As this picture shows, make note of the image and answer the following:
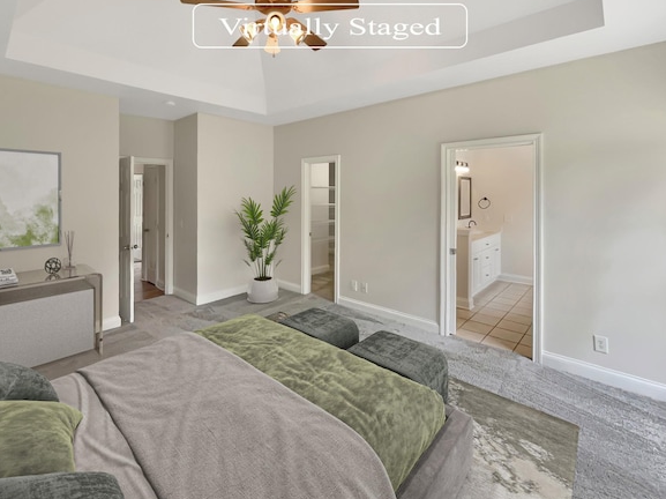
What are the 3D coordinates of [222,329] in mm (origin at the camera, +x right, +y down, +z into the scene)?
(-746, 541, 2214)

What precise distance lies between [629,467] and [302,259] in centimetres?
408

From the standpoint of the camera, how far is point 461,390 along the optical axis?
2.61m

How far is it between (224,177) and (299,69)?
1832 mm

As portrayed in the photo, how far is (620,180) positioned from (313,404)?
2.89m

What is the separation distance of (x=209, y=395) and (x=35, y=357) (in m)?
2.48

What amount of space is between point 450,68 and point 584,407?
2.90 meters

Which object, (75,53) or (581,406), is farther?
(75,53)

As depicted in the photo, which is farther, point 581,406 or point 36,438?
point 581,406

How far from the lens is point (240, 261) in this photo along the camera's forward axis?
5.22 meters

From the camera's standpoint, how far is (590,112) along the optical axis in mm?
2740

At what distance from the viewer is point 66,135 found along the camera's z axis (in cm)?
337

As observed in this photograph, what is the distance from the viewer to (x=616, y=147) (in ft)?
8.68

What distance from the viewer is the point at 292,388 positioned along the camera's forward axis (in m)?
1.57

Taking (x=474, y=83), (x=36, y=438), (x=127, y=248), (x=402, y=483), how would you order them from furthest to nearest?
(x=127, y=248) → (x=474, y=83) → (x=402, y=483) → (x=36, y=438)

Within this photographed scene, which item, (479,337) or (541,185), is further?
(479,337)

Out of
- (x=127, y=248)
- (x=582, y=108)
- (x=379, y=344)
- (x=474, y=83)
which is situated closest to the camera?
(x=379, y=344)

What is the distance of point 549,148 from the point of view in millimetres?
2927

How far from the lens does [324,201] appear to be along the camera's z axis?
6.21m

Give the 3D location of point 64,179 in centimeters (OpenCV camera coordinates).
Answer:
(-276, -71, 338)

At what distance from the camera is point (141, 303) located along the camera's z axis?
471 cm

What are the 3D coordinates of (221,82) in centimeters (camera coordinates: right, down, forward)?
(-135, -200, 403)

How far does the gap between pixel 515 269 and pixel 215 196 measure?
517 cm
